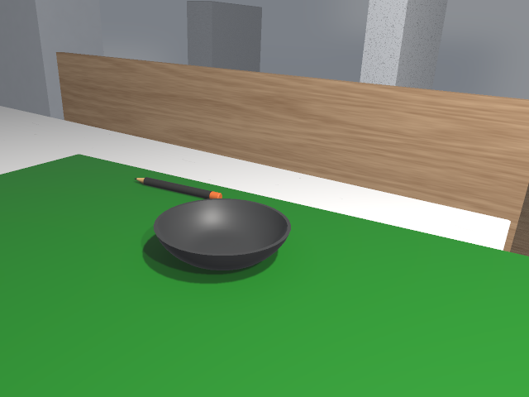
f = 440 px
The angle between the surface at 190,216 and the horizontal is 55°.
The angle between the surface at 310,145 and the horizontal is 90°.
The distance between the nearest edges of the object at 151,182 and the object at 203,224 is 7 cm.
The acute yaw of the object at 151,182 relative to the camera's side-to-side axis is 26°.
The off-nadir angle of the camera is 69°.
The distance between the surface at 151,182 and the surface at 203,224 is 15 cm.
